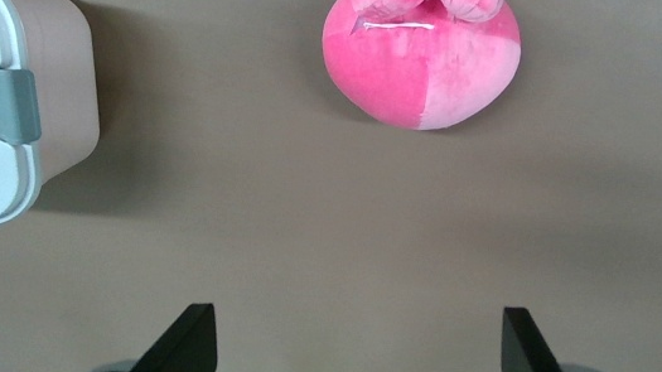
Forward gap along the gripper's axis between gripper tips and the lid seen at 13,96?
257 mm
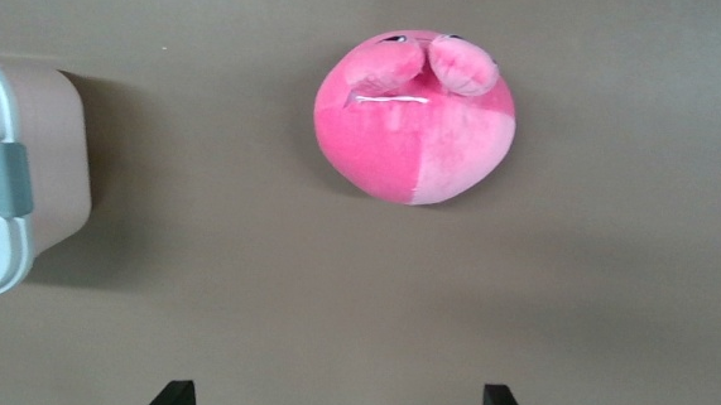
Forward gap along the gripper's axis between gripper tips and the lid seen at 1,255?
272 mm
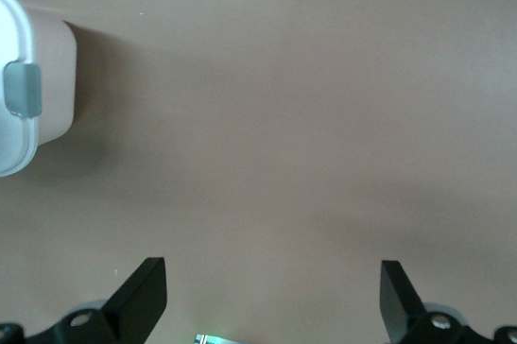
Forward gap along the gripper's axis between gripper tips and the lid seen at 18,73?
281 mm
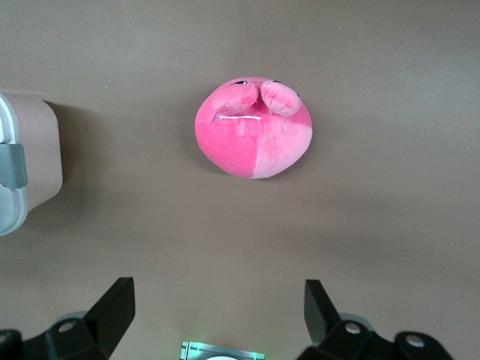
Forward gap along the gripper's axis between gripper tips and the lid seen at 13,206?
270 mm
